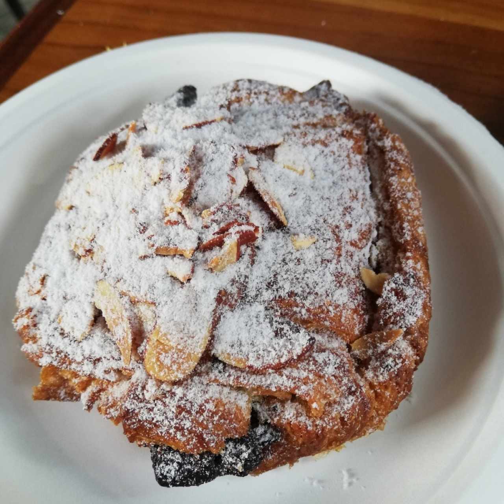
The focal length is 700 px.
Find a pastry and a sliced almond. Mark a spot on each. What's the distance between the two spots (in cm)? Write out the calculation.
Pastry: pixel (234, 279), depth ≈ 17.2 cm
Sliced almond: pixel (115, 316), depth ≈ 17.3 cm
Offset in the image plane ≈ 3.1 cm
Depth offset = 17.3 - 17.2 = 0.1 cm
Straight-line distance = √(offset in the image plane² + depth offset²) = √(3.1² + 0.1²) = 3.1 cm
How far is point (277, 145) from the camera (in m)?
0.20
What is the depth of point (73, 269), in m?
0.18
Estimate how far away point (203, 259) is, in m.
0.17
